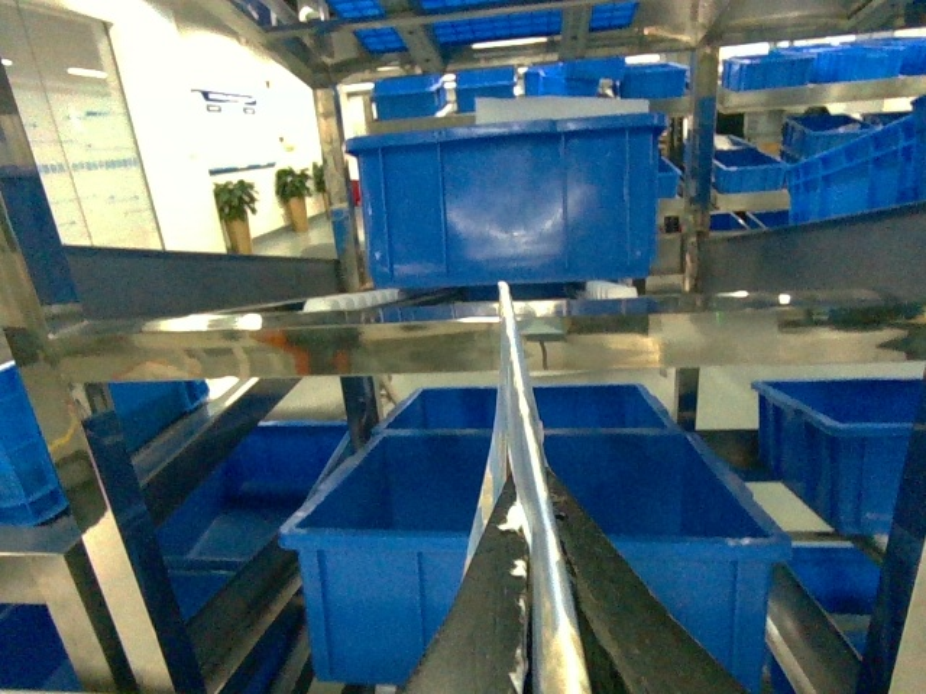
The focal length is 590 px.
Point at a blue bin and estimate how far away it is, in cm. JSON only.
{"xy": [470, 206], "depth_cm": 64.9}
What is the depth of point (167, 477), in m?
0.637
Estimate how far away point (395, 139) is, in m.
0.638
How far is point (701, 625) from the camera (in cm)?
52.4
